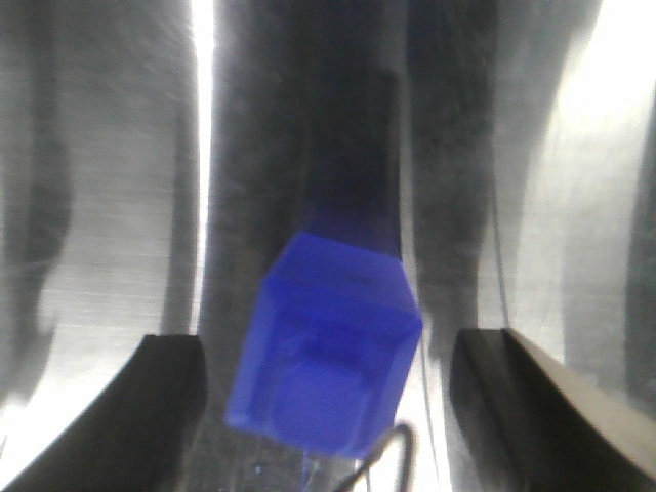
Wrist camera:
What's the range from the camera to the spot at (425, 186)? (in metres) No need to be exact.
0.20 m

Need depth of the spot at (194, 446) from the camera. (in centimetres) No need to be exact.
22 cm

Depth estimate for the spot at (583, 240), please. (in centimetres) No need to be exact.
20 cm

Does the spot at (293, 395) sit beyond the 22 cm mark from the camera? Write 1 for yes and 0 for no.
0

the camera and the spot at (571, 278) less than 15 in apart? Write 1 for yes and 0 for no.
1

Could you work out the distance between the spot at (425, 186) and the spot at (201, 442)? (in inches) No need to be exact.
6 in

